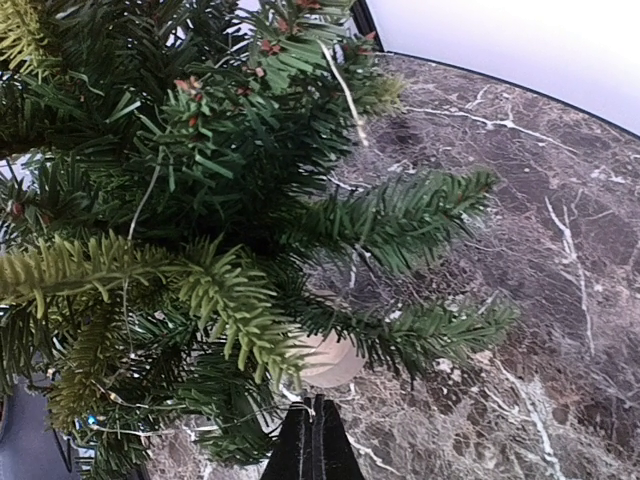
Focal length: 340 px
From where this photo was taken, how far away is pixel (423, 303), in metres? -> 0.302 m
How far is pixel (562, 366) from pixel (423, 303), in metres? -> 0.141 m
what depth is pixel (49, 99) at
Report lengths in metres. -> 0.079 m
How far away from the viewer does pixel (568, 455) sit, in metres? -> 0.172 m
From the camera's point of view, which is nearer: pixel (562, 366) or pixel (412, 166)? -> pixel (562, 366)
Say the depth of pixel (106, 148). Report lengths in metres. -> 0.100 m
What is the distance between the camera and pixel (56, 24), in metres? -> 0.066 m
